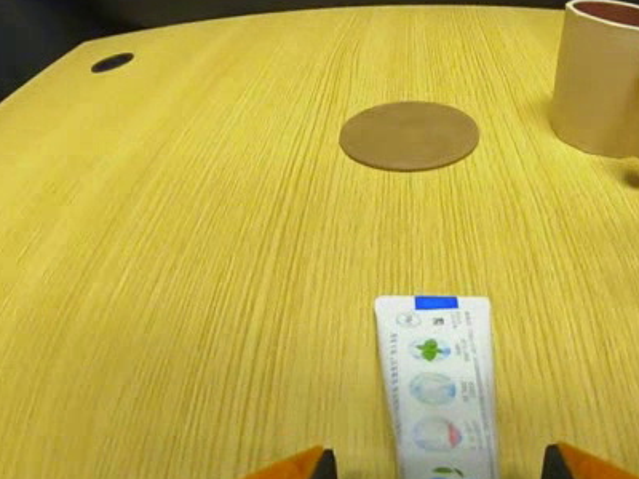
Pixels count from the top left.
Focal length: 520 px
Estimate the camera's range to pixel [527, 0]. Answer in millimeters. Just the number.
532

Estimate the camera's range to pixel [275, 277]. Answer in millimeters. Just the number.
241

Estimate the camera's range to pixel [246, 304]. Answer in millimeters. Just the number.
230

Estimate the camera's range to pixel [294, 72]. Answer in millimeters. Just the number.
428

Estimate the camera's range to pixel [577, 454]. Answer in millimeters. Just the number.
120

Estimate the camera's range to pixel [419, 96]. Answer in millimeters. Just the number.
361

